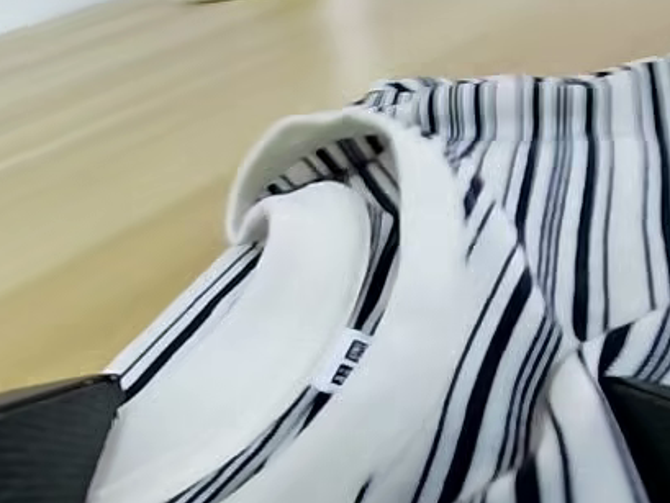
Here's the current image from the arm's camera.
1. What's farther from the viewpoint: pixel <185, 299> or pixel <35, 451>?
pixel <185, 299>
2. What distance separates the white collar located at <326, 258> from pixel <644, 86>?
10.5 cm
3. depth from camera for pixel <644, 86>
15.0 cm
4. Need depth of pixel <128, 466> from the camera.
8.4 cm
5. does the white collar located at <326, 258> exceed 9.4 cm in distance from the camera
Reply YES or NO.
YES
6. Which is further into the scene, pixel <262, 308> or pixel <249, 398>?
pixel <262, 308>
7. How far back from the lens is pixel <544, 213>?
12.9 cm
